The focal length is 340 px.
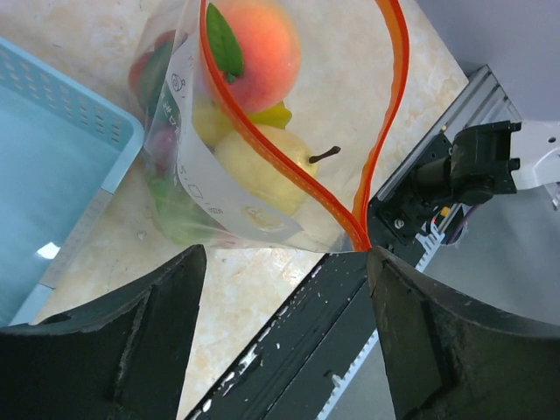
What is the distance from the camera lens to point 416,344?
0.303 feet

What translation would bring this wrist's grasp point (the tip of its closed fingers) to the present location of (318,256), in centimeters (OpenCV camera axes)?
(4.1, 3.9, 28.1)

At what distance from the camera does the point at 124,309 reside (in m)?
0.081

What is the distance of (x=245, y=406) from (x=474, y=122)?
58.2 centimetres

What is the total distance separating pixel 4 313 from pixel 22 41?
0.832 ft

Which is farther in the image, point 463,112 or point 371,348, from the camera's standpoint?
point 463,112

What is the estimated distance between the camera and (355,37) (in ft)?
1.681

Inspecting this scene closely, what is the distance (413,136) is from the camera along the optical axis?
535mm

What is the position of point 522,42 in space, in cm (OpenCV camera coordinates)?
(41.1, -29.0, 58.3)

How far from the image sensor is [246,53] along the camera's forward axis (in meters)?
0.201

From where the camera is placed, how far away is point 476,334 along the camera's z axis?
6.3 cm

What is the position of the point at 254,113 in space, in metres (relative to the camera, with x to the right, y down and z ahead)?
(-0.020, -0.066, 0.231)

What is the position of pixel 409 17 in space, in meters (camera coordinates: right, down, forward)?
(0.211, -0.328, 0.573)

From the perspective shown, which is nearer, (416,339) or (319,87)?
(416,339)

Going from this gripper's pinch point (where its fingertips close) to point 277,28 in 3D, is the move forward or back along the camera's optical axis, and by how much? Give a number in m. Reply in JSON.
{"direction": "forward", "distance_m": 0.053}

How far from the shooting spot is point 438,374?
79mm

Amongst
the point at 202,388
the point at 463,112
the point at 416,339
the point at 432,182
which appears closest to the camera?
the point at 416,339

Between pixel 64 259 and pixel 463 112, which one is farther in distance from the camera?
pixel 463 112

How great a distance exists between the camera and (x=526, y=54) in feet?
1.938

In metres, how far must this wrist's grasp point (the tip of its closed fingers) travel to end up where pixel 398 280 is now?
0.055

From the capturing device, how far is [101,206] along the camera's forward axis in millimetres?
261

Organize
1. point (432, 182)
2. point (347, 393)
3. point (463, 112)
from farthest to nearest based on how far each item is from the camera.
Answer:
1. point (463, 112)
2. point (432, 182)
3. point (347, 393)

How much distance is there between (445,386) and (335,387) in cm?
37.6

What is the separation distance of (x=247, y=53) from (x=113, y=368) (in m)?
0.181

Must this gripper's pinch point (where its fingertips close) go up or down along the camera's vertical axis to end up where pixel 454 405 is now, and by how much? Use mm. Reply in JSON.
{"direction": "down", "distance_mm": 24}

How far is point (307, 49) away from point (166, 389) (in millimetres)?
465

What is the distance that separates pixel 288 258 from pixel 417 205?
219 millimetres
